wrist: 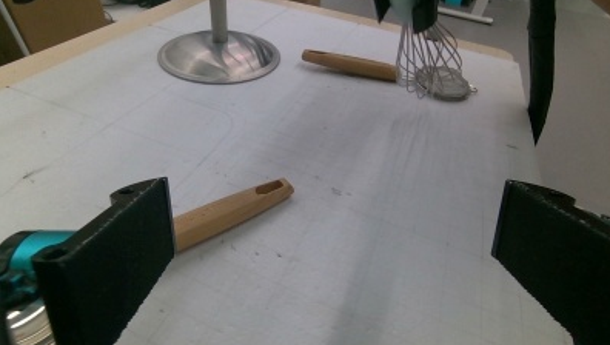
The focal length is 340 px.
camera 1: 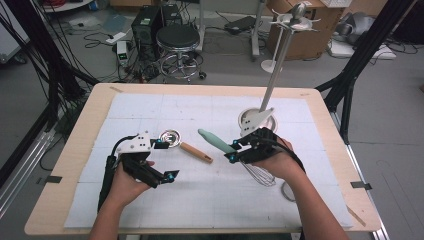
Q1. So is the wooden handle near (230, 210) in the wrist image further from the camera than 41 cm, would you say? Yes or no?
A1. no

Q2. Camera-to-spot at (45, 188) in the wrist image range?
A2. 23.9 cm from the camera.

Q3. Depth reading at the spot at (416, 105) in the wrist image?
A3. Somewhere near 38.0 cm.

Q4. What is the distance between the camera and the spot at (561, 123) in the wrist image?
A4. 160.5 cm, roughly.

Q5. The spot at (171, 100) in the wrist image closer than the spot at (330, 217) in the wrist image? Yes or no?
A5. no

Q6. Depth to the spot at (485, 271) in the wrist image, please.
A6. I'd say 22.7 cm.

